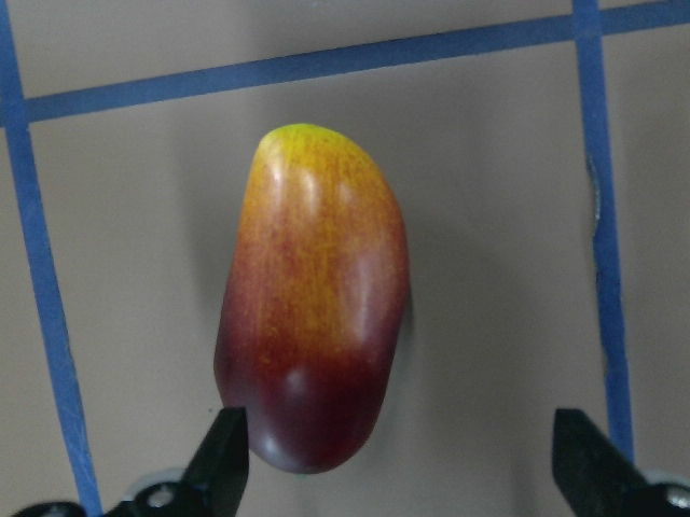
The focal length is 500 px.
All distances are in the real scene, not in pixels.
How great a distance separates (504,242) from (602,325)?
5.4 centimetres

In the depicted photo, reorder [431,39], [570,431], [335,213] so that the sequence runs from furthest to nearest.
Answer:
[431,39]
[335,213]
[570,431]

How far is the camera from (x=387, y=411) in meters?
0.214

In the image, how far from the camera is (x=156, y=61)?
203 millimetres

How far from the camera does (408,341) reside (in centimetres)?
21.1

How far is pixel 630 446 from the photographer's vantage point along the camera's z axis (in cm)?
21.2

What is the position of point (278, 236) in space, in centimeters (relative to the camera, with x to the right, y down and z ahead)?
(-2.3, -0.8, 16.9)

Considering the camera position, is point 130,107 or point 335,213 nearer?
point 335,213

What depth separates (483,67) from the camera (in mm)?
199

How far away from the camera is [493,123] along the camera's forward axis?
0.660 feet

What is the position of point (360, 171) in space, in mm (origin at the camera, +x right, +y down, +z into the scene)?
(4, -31, 176)

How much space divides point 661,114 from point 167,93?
0.199 metres

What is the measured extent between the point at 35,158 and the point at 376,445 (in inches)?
7.40

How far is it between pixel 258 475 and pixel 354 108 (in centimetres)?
16.2

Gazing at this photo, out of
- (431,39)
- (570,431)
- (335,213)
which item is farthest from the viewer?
(431,39)

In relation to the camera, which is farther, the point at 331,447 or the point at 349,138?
the point at 349,138

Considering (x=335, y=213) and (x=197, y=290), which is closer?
(x=335, y=213)

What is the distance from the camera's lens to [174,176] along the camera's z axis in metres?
0.207

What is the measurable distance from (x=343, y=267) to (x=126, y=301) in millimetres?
103

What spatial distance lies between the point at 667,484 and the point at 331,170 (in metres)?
0.125

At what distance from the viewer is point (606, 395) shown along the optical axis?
210 millimetres

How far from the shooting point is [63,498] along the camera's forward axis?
8.73 inches

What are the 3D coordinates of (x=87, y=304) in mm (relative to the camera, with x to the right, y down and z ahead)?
(-111, 19, 213)
